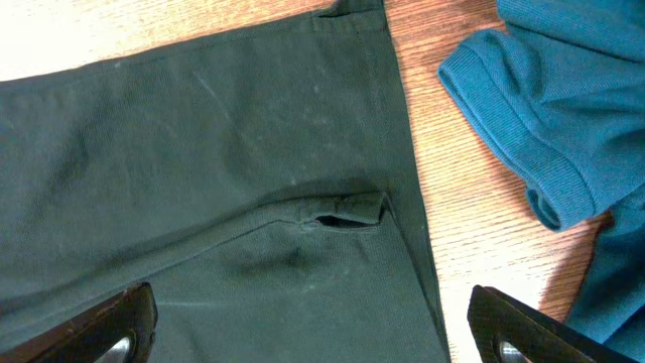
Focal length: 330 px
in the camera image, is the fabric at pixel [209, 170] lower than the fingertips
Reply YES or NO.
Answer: NO.
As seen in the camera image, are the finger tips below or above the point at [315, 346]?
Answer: In the camera image, the finger tips are above the point at [315, 346].
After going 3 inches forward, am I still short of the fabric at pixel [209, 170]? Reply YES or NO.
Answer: YES.
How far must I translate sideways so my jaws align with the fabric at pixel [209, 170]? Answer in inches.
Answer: My estimate is 2.7 inches to the left.
